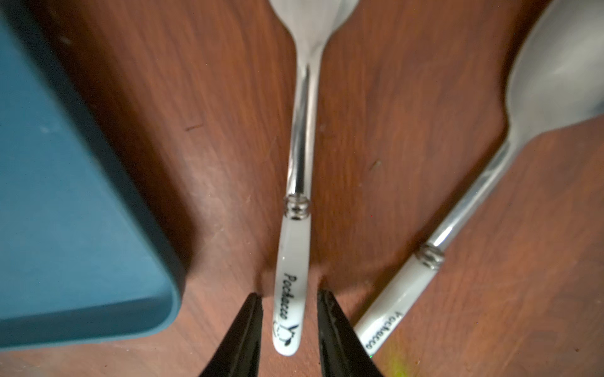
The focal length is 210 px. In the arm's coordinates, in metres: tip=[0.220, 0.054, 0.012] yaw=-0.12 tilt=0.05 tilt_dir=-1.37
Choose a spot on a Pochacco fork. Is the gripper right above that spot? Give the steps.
Pochacco fork: pixel (299, 147)
Going straight down, the gripper lands at: (295, 306)
Gap right in the picture ≈ 0.001 m
Gap up in the picture ≈ 0.070 m
Picture right, in the arm's axes = (cos(yaw), sin(yaw)) = (cos(-0.12), sin(-0.12)) = (0.993, -0.120)
Picture up, in the arm's axes = (-sin(yaw), cos(yaw)) = (0.120, 0.993)
Move = gap right × picture right + gap up × picture up = 0.001 × (0.993, -0.120) + 0.070 × (0.120, 0.993) = (0.009, 0.069) m
New position = tip + move = (0.220, 0.054) + (0.009, 0.069) = (0.229, 0.123) m
Length of the move = √(0.009² + 0.069²) = 0.070 m
Lined up (within 0.02 m)? 0.070 ≥ 0.02, so no
